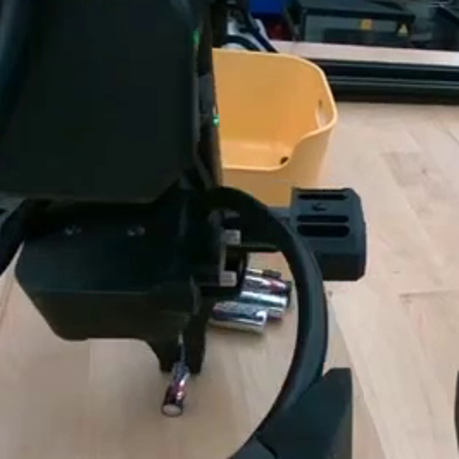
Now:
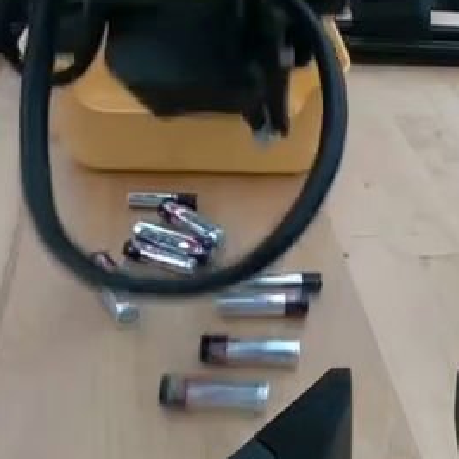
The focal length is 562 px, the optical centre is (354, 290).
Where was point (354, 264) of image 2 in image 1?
[337, 303]
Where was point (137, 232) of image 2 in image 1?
hidden
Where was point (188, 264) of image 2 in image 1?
hidden
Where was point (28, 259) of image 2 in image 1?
[21, 297]
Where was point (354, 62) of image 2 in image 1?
[345, 101]
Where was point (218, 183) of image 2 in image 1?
hidden
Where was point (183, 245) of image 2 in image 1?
hidden
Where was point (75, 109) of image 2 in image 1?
hidden
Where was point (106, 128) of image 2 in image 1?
hidden
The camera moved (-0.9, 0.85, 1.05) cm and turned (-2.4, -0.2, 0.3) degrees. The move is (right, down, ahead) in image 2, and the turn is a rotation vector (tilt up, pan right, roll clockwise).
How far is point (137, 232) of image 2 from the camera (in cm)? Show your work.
Same point in image 1: hidden, so can't triangulate
Depth by eye ≈ 32.0 cm
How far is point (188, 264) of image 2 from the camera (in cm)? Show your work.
Same point in image 1: hidden, so can't triangulate
Depth by eye ≈ 31.4 cm
